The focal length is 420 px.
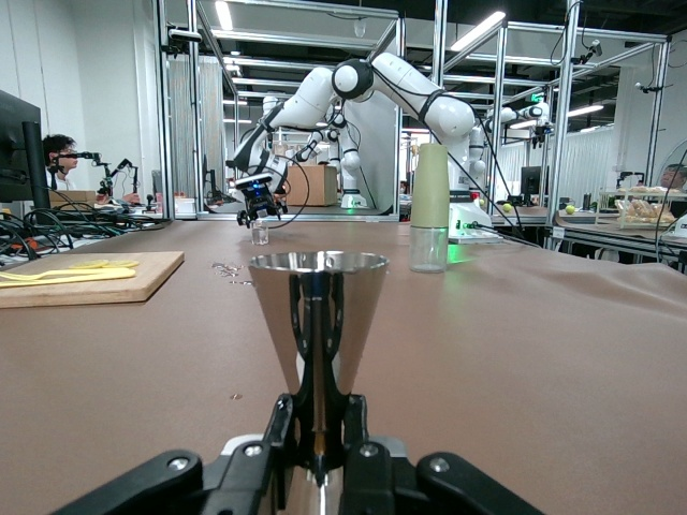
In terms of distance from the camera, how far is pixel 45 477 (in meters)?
0.214

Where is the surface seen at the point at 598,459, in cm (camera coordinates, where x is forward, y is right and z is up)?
(23.5, 14.3, -11.3)

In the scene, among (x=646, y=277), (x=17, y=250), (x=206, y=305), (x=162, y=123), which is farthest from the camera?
(x=162, y=123)

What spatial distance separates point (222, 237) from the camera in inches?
49.08

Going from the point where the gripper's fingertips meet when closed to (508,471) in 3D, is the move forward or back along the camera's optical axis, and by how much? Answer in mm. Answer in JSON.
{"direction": "forward", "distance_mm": 60}

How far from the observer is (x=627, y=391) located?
0.318 metres

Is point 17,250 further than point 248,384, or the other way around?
point 17,250

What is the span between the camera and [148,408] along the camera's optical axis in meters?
0.282

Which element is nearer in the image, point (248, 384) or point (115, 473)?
point (115, 473)

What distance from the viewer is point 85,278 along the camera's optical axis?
0.580 m

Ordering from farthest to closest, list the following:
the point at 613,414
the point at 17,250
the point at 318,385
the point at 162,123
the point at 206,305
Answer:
1. the point at 162,123
2. the point at 17,250
3. the point at 206,305
4. the point at 613,414
5. the point at 318,385

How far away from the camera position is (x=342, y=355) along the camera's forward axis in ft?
0.421

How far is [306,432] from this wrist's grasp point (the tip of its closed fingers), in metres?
0.027

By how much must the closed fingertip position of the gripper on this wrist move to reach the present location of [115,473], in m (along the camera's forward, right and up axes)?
(0.053, -0.112, -0.049)

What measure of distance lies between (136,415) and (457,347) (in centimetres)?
28.0

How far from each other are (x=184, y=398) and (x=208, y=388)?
0.020 meters

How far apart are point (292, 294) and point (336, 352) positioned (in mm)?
23

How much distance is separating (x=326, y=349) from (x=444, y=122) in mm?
1092

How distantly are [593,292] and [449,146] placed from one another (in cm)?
66.9

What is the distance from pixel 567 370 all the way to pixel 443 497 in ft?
1.003

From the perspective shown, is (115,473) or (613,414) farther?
(613,414)

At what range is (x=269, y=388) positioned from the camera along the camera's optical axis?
315mm

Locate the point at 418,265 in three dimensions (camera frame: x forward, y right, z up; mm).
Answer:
(785, 134, -6)

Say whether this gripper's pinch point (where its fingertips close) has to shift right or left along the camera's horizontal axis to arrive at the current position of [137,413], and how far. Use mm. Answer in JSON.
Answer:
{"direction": "left", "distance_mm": 129}

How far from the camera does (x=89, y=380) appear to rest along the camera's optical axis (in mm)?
322

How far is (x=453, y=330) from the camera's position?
451 millimetres

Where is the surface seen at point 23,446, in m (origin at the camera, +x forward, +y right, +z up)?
(0.239, -0.187, -0.107)
